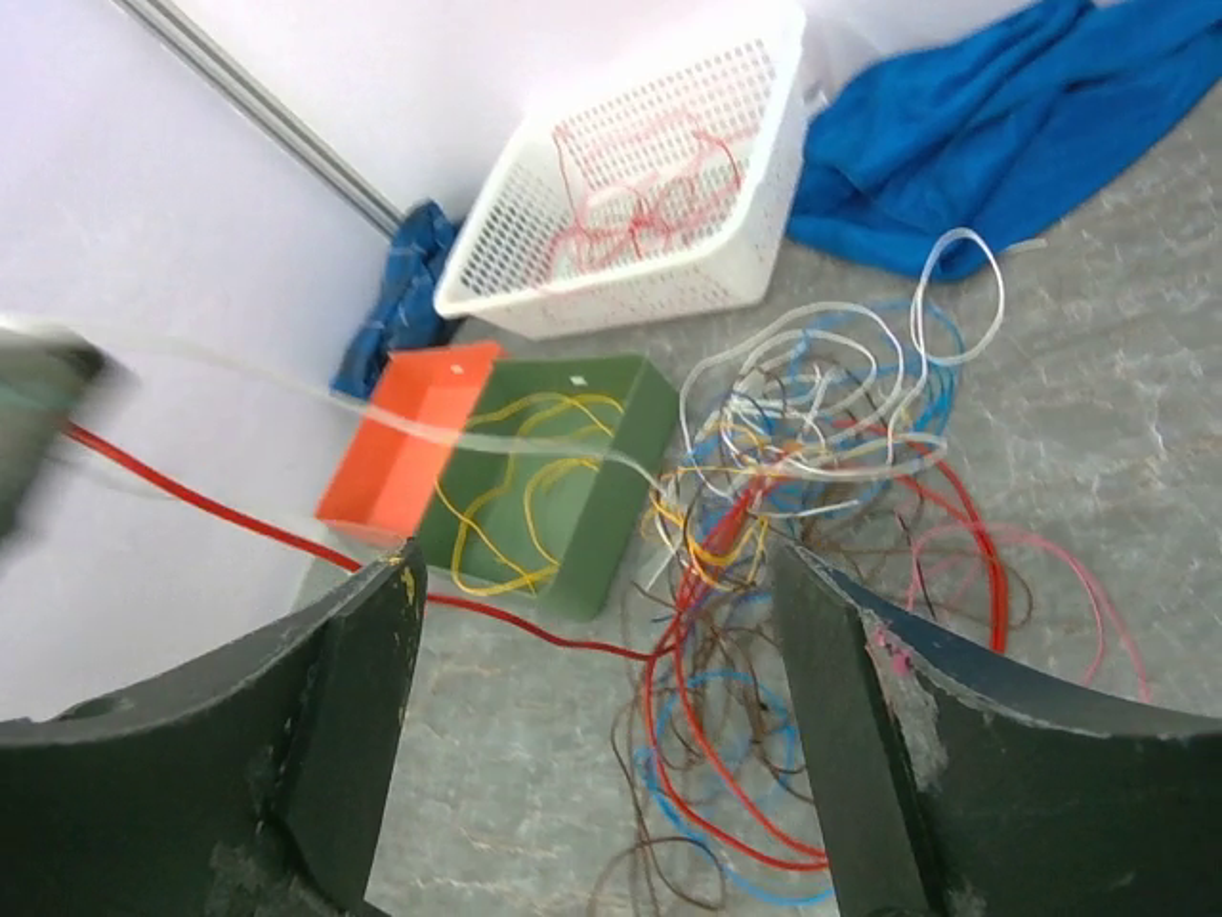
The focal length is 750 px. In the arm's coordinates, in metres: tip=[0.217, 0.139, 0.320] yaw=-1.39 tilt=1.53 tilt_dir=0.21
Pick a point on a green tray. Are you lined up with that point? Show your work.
Green tray: pixel (587, 514)
Spot straight below the gripper: (985, 822)
Offset right in the image ≈ -0.190 m
Offset up in the image ≈ 0.216 m
Image right, in the arm's axes = (cos(yaw), sin(yaw)) = (cos(-1.39), sin(-1.39)) = (0.180, -0.984)
Image up, in the arm's axes = (-sin(yaw), cos(yaw)) = (0.984, 0.180)
Move = offset right × image right + offset up × image up = -0.190 × (0.180, -0.984) + 0.216 × (0.984, 0.180) = (0.178, 0.226) m
Target = tip + move = (0.217, 0.139) + (0.178, 0.226) = (0.395, 0.365) m
Distance to move = √(0.178² + 0.226²) = 0.288 m
Lined up (within 0.02 m)? 0.288 ≥ 0.02, so no
